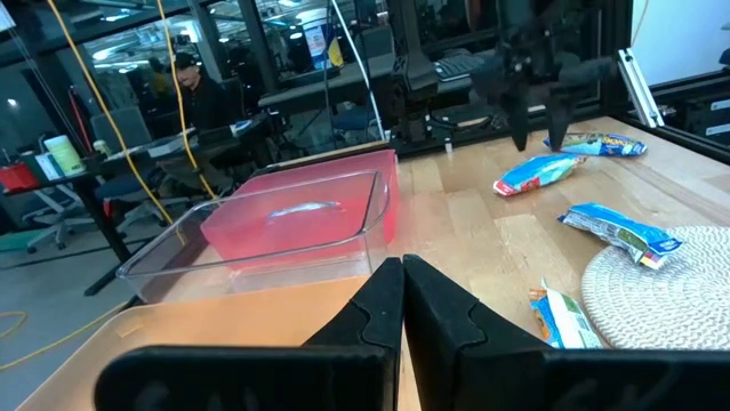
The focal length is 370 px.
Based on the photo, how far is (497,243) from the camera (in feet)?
1.37

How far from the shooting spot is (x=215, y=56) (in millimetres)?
2995

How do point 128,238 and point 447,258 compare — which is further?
point 128,238

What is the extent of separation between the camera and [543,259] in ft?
1.22

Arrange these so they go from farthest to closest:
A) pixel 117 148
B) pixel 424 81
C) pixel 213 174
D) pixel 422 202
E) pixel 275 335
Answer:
pixel 117 148
pixel 213 174
pixel 424 81
pixel 422 202
pixel 275 335

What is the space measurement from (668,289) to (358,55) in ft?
3.18

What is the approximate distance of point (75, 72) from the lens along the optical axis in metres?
2.78

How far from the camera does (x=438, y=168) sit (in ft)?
2.20

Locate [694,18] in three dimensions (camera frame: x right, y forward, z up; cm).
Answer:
(63.9, 70.8, 36.3)

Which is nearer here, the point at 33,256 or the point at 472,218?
the point at 472,218

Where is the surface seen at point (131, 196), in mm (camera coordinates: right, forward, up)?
(-1678, 2658, 61)

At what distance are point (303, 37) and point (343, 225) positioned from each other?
1.03 metres

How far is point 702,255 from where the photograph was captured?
1.025 ft

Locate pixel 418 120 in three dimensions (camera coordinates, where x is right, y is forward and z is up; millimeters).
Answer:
(104, 719, 165)

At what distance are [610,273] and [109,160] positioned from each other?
6.585 ft

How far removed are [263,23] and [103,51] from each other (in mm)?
2706

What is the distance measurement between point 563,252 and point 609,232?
0.05m

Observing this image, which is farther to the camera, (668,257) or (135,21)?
(135,21)

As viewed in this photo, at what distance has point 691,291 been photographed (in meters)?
0.28

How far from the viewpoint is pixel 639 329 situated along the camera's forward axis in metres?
0.26

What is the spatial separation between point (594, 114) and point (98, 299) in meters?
2.24

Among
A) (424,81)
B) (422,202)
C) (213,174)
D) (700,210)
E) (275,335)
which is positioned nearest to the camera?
(275,335)

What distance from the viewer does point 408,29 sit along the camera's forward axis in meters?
0.64
